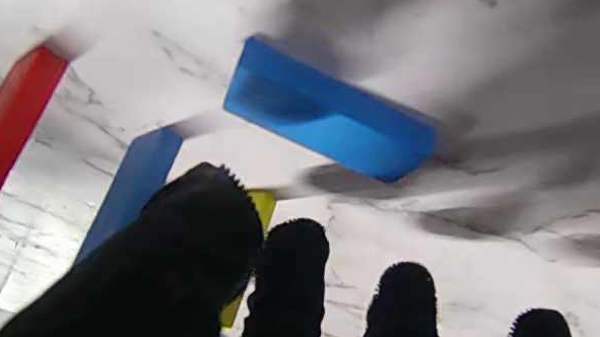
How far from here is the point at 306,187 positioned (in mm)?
166

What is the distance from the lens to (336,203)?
169mm

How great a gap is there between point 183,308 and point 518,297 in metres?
0.158

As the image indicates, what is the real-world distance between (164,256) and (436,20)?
0.057 meters

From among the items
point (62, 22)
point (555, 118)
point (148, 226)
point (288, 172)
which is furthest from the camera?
point (288, 172)

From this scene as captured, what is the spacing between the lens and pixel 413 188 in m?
0.144

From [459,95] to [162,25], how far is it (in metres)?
0.061

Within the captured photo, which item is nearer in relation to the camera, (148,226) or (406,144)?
(148,226)

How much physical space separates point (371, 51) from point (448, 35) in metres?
0.015

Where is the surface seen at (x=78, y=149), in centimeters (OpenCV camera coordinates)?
(-7.4, -0.6, 19.9)

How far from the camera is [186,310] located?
0.071 meters

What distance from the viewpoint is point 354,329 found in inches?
13.05

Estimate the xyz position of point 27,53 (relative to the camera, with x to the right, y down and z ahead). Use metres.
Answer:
(-0.066, -0.028, 0.147)

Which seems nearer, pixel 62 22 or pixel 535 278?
pixel 62 22

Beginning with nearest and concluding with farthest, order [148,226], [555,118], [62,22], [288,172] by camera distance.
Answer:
1. [148,226]
2. [555,118]
3. [62,22]
4. [288,172]

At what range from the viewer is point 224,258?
0.261ft

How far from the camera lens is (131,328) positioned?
6.7 centimetres

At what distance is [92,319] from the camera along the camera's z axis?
68mm

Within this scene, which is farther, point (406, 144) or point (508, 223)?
point (508, 223)

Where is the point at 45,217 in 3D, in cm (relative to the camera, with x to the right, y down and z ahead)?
(-12.8, 2.6, 29.9)

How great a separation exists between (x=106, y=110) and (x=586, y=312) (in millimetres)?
171

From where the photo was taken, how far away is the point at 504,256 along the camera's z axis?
16.5 cm
